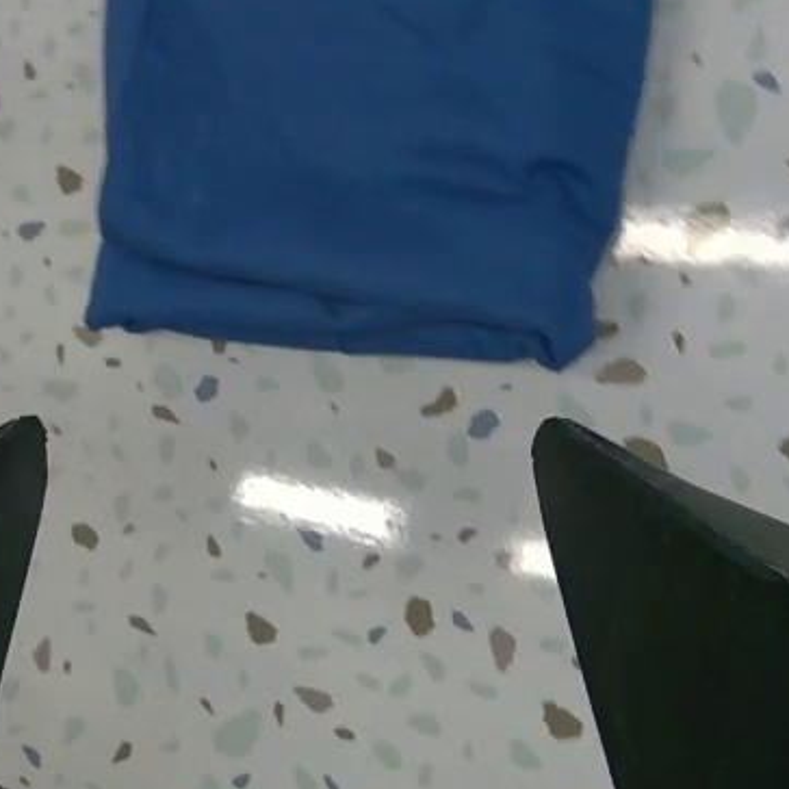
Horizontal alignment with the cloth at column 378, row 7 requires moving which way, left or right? Right
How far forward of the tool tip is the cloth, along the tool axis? 0.263 m
